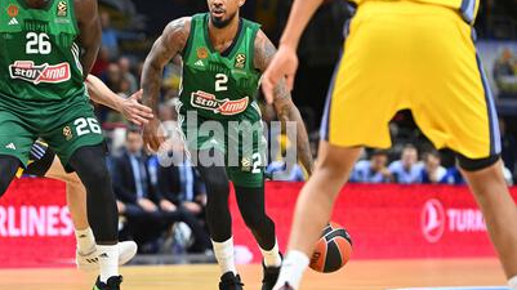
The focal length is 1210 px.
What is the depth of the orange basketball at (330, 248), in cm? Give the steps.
Opposite edges: (341, 225), (321, 273)
Actual size ~ 34.2 cm
Size in the image = sqrt((341 - 321)**2 + (273 - 225)**2) = 52 px
Depth = focal length * actual size / size in the image = 1210 * 34.2 / 52 = 795.8 cm
